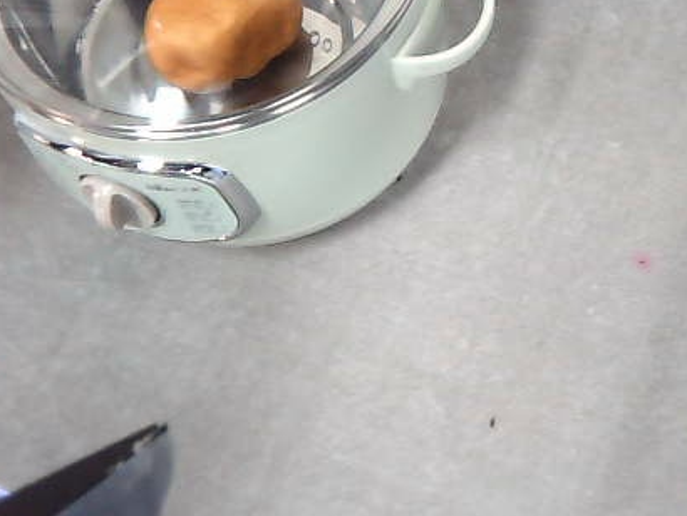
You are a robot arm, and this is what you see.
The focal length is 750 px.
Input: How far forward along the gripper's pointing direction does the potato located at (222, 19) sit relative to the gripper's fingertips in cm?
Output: 31.3
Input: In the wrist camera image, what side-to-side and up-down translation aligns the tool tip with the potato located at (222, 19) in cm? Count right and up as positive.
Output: (-11.7, 6.5)
